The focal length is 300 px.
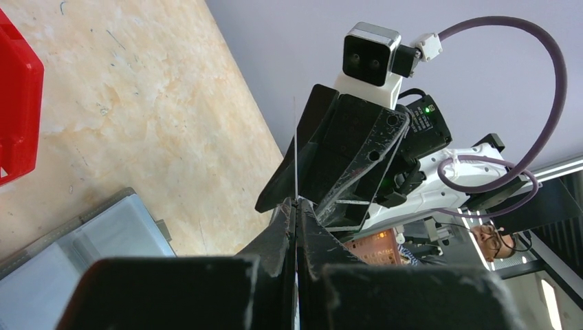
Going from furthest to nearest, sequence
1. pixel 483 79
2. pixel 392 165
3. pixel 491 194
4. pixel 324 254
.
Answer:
1. pixel 483 79
2. pixel 491 194
3. pixel 392 165
4. pixel 324 254

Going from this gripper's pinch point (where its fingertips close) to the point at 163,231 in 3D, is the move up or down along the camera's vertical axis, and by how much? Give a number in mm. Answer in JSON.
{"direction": "down", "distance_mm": 43}

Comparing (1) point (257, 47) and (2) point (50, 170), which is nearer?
(2) point (50, 170)

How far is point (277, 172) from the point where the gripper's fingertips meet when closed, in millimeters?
69

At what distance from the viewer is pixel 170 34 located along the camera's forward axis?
1.430 feet

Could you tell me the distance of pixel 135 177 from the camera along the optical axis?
0.275 meters

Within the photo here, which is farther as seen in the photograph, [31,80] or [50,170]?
[50,170]

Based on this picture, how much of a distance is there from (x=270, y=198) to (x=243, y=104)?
0.445 metres

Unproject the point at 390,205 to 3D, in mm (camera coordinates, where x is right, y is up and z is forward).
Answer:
(121, -53, 384)

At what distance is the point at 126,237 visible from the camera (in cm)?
22.4

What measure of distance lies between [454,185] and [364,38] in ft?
0.986

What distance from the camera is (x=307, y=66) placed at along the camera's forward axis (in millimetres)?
730

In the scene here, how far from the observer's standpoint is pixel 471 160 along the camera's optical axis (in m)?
0.446

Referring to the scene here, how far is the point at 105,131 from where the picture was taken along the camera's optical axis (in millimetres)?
261

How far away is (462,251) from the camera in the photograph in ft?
3.464

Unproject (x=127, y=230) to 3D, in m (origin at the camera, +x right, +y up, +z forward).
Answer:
(-0.131, -0.051, 0.229)

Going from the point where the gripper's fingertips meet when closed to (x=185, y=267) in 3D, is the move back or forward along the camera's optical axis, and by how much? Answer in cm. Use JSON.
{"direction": "back", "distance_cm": 11.5}

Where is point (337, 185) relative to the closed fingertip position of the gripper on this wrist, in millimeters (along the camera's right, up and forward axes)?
(29, 5, 62)

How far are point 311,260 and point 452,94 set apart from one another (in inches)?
29.76

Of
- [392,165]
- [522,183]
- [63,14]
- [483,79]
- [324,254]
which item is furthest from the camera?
[483,79]

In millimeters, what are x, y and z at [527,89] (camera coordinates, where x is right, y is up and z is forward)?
(538, 177, 683)

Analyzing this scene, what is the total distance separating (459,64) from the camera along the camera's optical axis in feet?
2.211

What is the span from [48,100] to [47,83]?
0.016 metres

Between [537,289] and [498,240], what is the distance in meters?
4.715

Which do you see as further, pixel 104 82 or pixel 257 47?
pixel 257 47

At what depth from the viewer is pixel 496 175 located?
0.444 m

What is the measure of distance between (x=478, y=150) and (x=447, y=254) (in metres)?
0.756
